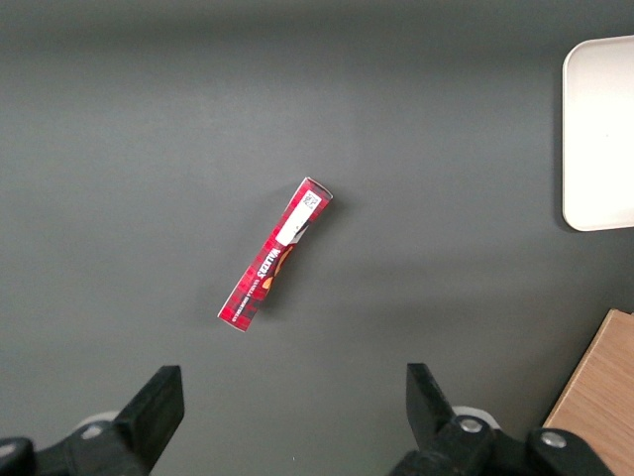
Seen from the camera, the spot at pixel column 41, row 353 lies at a depth of 23.3 inches.
Looking through the camera, the spot at pixel column 191, row 104 is about 21.0 inches away.
Comparing how far the spot at pixel column 201, row 411 and the spot at pixel column 351, row 86 are from the camera, the nearer is the spot at pixel column 351, row 86.
The image puts the spot at pixel column 279, row 107 at a depth of 21.0 inches.
In camera coordinates, the spot at pixel column 99, row 268 has a depth of 22.4 inches.
